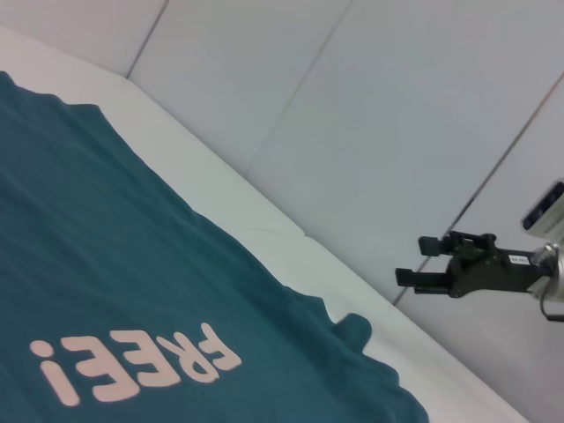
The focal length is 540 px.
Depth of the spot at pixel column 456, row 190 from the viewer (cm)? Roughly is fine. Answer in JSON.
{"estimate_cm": 85}

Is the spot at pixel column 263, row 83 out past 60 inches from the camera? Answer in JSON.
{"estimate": false}

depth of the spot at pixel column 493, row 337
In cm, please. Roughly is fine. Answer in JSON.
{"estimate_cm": 81}

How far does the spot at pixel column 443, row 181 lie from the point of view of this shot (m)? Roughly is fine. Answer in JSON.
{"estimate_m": 0.86}

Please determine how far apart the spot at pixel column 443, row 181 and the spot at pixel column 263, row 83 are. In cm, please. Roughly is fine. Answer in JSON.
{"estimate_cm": 39}

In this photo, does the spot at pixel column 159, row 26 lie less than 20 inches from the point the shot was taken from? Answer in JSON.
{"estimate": false}

